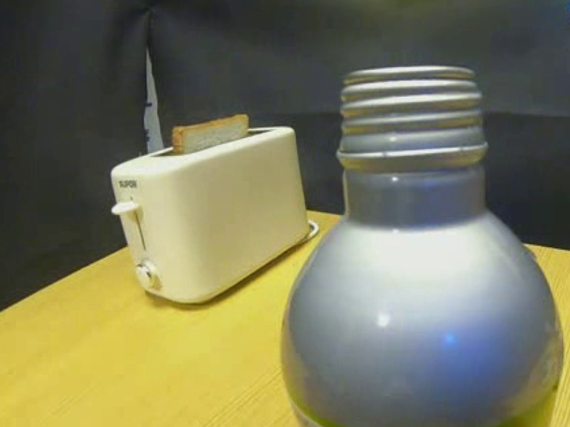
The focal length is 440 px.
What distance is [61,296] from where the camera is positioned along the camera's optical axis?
22.86 inches

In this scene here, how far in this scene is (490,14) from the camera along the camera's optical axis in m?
0.496

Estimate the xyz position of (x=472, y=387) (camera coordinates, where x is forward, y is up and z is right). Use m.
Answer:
(0.065, -0.034, 0.031)

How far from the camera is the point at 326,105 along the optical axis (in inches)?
28.19

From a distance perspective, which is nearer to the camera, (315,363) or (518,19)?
(315,363)

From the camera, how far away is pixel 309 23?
0.692 meters

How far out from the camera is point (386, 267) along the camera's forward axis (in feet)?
0.250

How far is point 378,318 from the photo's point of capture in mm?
72

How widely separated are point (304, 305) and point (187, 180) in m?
0.360

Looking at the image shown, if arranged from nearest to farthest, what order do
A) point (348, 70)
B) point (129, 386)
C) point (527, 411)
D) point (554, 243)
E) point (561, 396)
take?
point (527, 411), point (561, 396), point (129, 386), point (554, 243), point (348, 70)

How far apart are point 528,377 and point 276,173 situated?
460mm

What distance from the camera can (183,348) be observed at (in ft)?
1.241

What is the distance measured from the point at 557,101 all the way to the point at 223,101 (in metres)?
0.623

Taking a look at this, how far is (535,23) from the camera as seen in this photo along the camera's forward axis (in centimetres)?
45.9

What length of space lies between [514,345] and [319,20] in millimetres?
729

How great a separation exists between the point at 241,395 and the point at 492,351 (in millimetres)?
272

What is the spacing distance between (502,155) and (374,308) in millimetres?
547

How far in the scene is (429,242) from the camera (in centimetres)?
7.6

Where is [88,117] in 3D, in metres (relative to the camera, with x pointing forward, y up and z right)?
(0.903, 0.253, -0.460)

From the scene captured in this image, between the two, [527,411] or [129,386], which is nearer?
[527,411]

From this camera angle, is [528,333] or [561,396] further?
[561,396]

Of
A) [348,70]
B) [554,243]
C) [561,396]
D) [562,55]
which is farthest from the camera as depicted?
[348,70]

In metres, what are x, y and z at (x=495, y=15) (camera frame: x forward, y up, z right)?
(0.493, 0.321, 0.250)
